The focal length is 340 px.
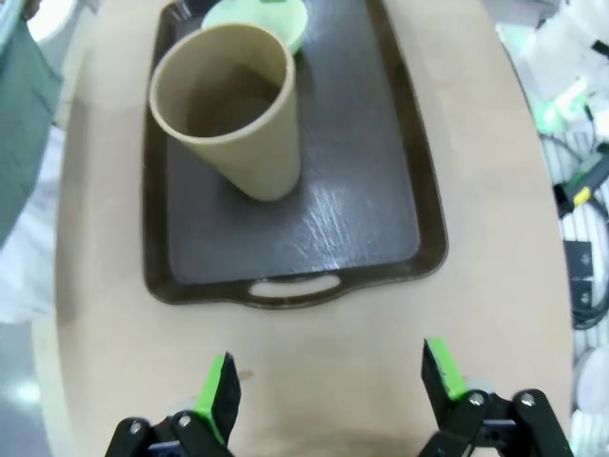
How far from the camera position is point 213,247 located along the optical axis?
327 millimetres

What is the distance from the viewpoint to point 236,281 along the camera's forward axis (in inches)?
12.67

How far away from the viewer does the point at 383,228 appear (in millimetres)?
320

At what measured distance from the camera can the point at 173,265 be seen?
1.068 ft

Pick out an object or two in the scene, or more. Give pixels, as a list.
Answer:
- brown cup (233,119)

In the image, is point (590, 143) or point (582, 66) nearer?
point (582, 66)

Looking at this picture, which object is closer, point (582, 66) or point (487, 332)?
point (487, 332)

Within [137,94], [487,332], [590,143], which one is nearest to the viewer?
[487,332]

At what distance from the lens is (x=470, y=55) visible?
0.347 m

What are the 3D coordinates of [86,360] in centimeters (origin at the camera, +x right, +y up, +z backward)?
(-25.4, -12.8, -31.8)

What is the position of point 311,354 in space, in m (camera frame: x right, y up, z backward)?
(0.001, -0.101, -0.311)

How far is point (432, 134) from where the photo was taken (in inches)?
13.16

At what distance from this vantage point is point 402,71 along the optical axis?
1.077 ft

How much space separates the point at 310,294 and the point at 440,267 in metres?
0.128

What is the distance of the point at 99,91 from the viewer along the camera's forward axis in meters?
0.362

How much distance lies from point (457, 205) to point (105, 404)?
0.437 meters

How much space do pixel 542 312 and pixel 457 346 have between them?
108 mm
